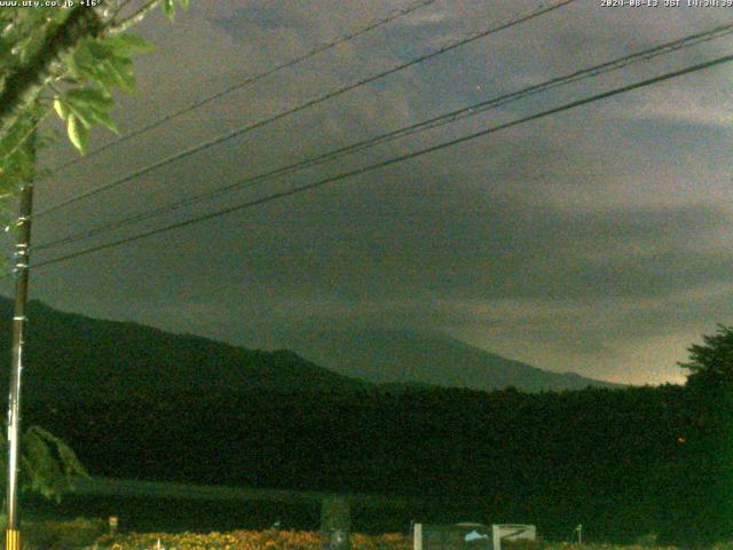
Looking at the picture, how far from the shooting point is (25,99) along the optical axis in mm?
3555

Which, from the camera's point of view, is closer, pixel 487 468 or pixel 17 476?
pixel 17 476

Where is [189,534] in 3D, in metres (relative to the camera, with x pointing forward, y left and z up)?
(17.64, 2.82, -4.14)

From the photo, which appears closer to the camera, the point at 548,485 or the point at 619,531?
the point at 619,531

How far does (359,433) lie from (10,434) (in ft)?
75.8

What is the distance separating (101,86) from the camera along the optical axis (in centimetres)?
355

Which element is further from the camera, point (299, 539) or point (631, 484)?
point (631, 484)

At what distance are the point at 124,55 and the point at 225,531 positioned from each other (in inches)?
794

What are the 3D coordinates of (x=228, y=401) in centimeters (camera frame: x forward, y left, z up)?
(3969, 495, -454)

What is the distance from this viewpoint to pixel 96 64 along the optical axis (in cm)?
349

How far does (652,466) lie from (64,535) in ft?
50.3

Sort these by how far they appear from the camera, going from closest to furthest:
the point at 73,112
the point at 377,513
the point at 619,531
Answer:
the point at 73,112 → the point at 619,531 → the point at 377,513

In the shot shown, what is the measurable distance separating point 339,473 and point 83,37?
3440 cm

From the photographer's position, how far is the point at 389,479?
3578 centimetres

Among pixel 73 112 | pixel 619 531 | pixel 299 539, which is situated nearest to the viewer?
pixel 73 112

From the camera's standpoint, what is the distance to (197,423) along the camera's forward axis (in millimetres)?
39938

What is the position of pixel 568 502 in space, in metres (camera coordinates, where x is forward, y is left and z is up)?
(29.75, -5.44, -6.12)

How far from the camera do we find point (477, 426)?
33469 millimetres

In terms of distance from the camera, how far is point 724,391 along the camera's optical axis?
2134cm

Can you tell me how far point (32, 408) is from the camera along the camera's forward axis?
4488 cm

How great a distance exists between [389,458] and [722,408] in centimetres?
1567

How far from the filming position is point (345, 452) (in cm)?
3641

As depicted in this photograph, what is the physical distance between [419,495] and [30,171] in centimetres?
2936
